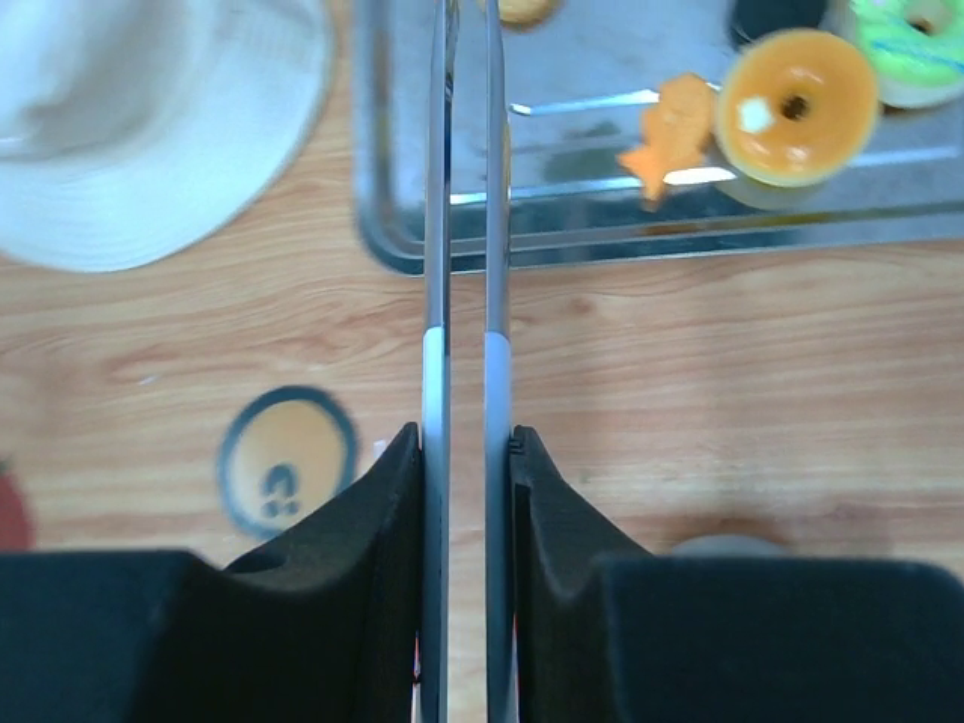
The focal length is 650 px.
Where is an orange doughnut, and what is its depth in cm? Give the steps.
Position in the image: (796, 112)
Edge pixels: (717, 108), (878, 108)
Span in the image = 878 - 717 = 161 px
Real span ≈ 6.8 cm
Distance from the camera = focal length * real span / span in the image = 650 * 6.8 / 161 = 27.5 cm
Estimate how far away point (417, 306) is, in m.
0.355
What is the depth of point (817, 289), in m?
0.316
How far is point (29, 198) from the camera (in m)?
0.392
